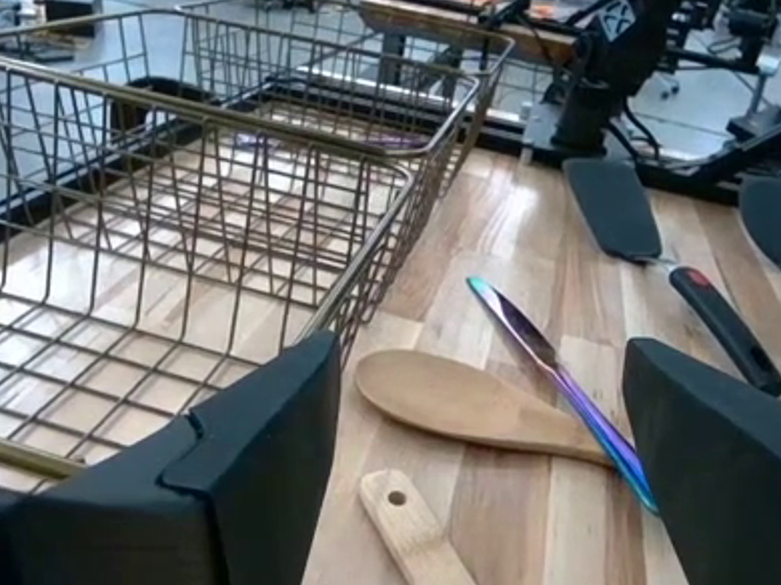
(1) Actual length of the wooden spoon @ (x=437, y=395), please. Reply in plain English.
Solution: In the real world, the longest dimension of the wooden spoon @ (x=437, y=395) is about 13.5 cm.
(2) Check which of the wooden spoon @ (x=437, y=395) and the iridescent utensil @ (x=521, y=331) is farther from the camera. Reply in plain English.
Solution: Ranking the wooden spoon @ (x=437, y=395) and the iridescent utensil @ (x=521, y=331) by depth, the farther comes out as the iridescent utensil.
